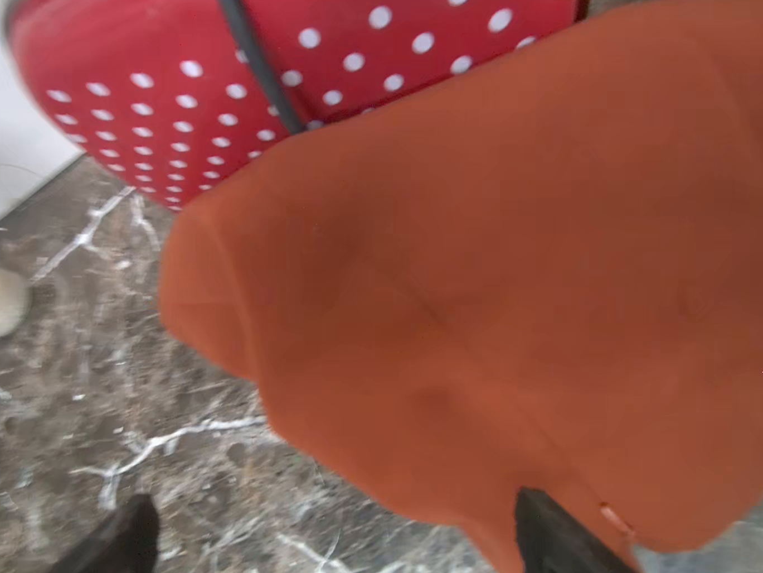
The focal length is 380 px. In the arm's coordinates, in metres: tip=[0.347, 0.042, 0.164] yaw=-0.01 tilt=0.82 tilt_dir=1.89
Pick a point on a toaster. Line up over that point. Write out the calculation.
Toaster: pixel (151, 111)
Going straight down, the gripper lands at: (418, 463)
Error right in the picture ≈ -0.088 m
Error up in the picture ≈ 0.142 m
Picture right, in the arm's axes = (cos(yaw), sin(yaw)) = (cos(-0.01), sin(-0.01)) = (1.000, -0.010)
Picture up, in the arm's axes = (-sin(yaw), cos(yaw)) = (0.010, 1.000)
Move = error right × picture right + error up × picture up = -0.088 × (1.000, -0.010) + 0.142 × (0.010, 1.000) = (-0.087, 0.143) m
Goal = tip + move = (0.347, 0.042) + (-0.087, 0.143) = (0.260, 0.185) m
Length of the move = √((-0.087)² + 0.143²) = 0.167 m
Lined up before moving (within 0.02 m)? 0.167 ≥ 0.02, so no
